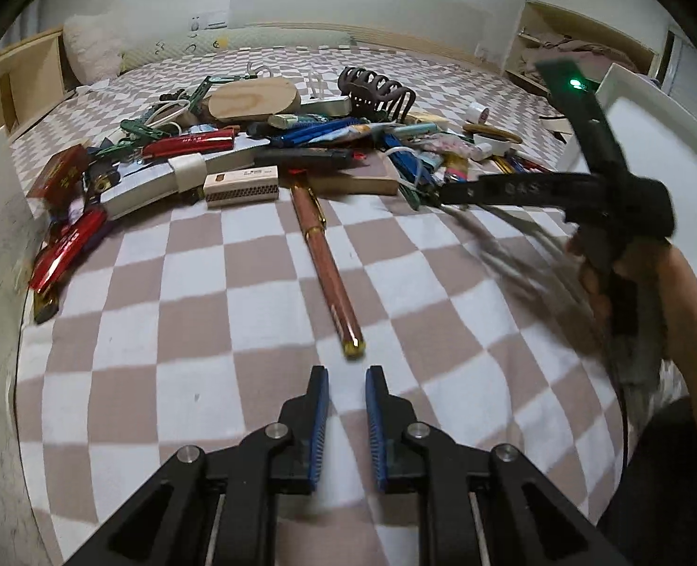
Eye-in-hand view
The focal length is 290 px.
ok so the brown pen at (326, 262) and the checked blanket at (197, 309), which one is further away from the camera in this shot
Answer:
Depth comparison of the brown pen at (326, 262) and the checked blanket at (197, 309): the farther is the brown pen.
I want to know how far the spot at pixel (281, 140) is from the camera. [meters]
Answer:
The spot at pixel (281, 140) lies at roughly 0.208 m from the camera.
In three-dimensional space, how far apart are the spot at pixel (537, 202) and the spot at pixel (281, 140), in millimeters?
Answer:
From the spot at pixel (537, 202) to the spot at pixel (281, 140) it is 187 mm.
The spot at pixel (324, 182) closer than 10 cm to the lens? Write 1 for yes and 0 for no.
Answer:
0
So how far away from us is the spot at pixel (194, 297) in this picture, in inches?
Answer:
Relative to the camera, the spot at pixel (194, 297) sits at a depth of 5.4 in.
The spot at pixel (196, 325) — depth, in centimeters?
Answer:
Along the camera's viewing axis, the spot at pixel (196, 325) is 12.7 cm out.
